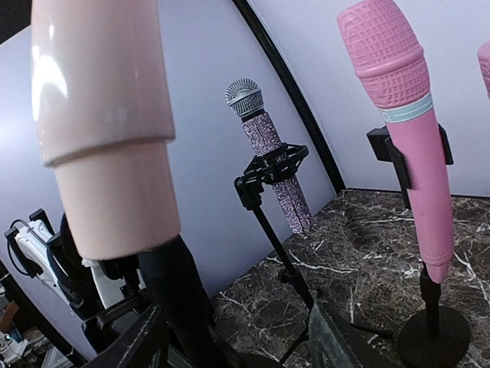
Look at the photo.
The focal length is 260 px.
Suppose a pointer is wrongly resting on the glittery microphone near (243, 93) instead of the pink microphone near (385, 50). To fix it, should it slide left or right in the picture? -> right
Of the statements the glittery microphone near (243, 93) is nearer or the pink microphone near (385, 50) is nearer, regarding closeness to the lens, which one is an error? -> the glittery microphone is nearer
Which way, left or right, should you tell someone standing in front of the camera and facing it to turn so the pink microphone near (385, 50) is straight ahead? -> left
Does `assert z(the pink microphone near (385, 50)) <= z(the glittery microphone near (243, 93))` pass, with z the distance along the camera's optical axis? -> yes
